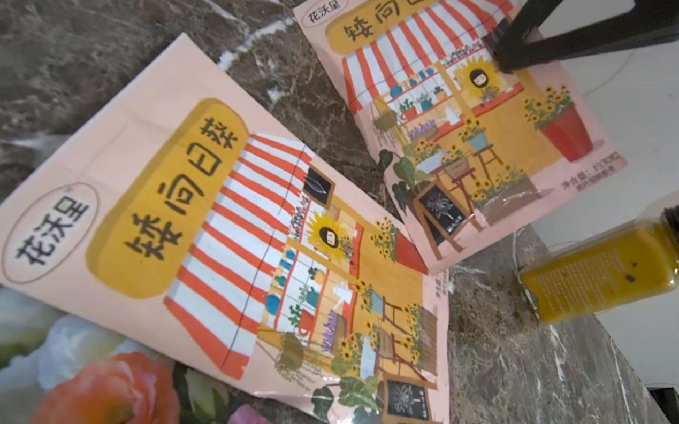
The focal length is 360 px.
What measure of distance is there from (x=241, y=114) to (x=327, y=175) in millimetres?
47

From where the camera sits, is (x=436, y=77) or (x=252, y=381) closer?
(x=252, y=381)

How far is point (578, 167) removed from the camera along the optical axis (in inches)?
7.51

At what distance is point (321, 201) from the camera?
0.170 meters

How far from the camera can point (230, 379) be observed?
0.109 meters

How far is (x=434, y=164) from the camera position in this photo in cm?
20.5

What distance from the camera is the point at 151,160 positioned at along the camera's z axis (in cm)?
12.7

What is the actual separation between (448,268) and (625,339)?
36.4cm

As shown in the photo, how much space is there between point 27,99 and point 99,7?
0.169 ft

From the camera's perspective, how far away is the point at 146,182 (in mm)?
123

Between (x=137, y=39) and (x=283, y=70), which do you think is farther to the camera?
(x=283, y=70)

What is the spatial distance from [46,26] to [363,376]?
0.162 m

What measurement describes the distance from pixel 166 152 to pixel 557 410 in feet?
0.883

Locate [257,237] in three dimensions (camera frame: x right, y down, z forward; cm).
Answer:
(-3.1, 1.0, 13.9)

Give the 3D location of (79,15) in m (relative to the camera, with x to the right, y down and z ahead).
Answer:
(-0.094, -0.066, 0.139)

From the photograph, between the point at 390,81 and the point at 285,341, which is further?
the point at 390,81

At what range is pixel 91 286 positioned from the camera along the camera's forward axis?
0.099m

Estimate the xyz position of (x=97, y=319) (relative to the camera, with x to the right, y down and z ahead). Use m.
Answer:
(-0.066, 0.028, 0.096)

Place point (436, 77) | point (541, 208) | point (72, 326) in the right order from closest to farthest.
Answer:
point (72, 326)
point (541, 208)
point (436, 77)

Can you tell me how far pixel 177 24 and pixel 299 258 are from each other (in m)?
0.110

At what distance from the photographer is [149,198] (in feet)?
0.395

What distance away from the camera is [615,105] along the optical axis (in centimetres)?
33.0

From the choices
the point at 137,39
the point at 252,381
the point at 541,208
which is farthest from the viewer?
the point at 541,208
